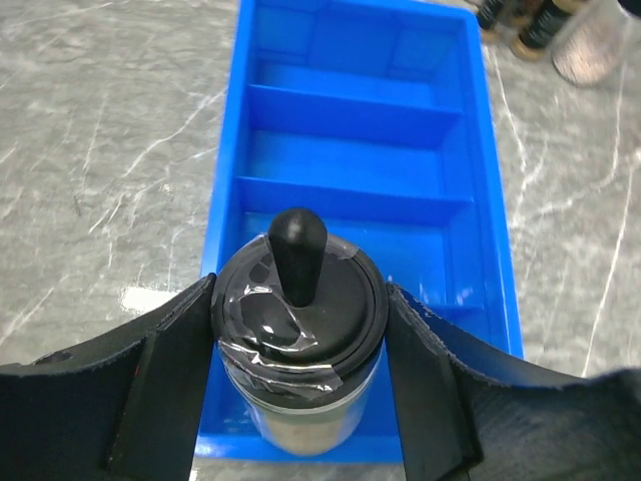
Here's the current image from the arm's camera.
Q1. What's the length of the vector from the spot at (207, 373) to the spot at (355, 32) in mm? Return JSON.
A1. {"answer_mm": 324}

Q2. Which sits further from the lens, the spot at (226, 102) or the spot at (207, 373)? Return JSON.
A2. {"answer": "spot at (226, 102)"}

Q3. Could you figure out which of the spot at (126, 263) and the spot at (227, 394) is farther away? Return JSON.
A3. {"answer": "spot at (126, 263)"}

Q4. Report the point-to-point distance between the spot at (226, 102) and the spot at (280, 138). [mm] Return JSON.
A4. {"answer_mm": 85}

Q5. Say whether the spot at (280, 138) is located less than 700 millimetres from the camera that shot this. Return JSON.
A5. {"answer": true}

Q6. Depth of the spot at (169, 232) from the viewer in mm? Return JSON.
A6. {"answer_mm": 323}

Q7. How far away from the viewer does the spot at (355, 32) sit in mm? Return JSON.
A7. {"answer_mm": 346}

